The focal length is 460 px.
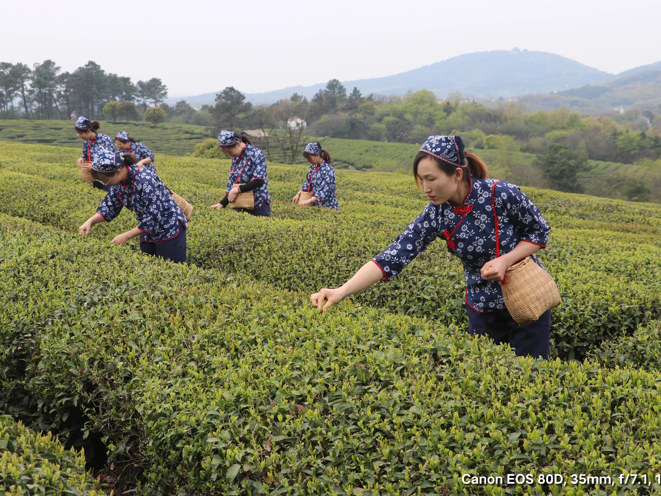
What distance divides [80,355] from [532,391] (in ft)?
9.17

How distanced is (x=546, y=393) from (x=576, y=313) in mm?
2448

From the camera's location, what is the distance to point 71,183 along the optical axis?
10.9 meters

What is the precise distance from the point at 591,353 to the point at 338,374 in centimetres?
303

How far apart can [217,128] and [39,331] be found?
65846 mm

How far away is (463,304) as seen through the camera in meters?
4.74

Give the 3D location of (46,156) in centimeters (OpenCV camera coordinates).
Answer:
(-1202, -387, 1947)

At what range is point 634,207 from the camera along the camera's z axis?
1488 cm

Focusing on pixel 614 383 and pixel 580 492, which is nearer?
pixel 580 492

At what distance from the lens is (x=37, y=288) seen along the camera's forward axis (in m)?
3.97

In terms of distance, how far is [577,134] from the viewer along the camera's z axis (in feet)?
249

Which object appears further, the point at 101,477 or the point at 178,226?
the point at 178,226

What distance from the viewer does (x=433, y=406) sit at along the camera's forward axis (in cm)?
231

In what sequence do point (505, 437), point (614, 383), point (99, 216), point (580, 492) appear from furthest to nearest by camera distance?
point (99, 216) > point (614, 383) > point (505, 437) > point (580, 492)

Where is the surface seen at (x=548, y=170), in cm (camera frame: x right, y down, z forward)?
(2112, -749, 4379)

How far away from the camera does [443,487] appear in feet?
6.45

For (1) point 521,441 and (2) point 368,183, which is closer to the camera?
(1) point 521,441

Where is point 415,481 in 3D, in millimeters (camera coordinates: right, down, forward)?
(374, 1027, 2001)

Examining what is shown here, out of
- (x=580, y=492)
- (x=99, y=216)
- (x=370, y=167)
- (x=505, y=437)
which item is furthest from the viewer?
(x=370, y=167)

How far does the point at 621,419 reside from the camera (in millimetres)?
2177

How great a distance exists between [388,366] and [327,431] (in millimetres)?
583

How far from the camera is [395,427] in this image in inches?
87.0

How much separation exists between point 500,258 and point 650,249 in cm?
580
